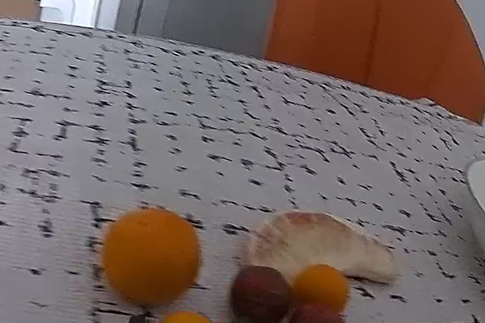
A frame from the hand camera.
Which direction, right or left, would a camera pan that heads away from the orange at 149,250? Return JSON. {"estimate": "right"}
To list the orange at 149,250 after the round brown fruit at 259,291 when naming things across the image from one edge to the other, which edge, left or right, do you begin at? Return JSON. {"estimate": "right"}
